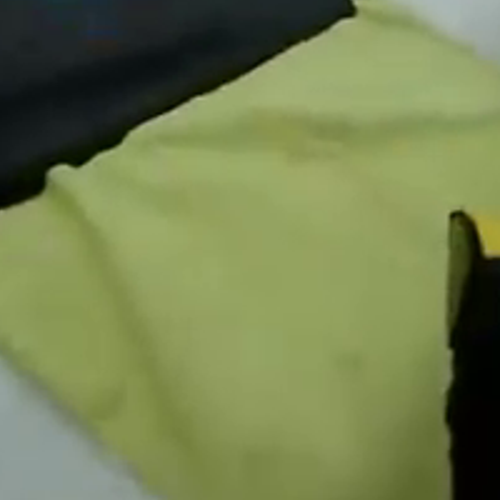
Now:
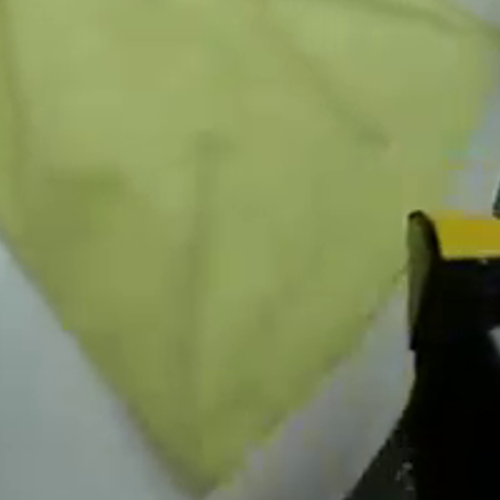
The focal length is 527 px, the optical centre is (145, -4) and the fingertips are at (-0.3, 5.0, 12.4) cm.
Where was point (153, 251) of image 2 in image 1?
[329, 495]
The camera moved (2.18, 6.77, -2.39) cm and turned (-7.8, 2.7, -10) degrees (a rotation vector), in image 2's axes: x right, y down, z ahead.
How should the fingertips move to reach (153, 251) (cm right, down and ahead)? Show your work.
In image 1: (329, 495)
Lens distortion: too large to triangulate
Depth by eye: about 15.3 cm
Right of the camera: about 0.3 cm
Down from the camera: about 8.1 cm
From the fingertips = (right, down, depth) - fingertips = (0.3, 8.1, 15.3) - (-0.3, 5.0, 12.4) = (0.6, 3.1, 2.9) cm
Between the fingers? no
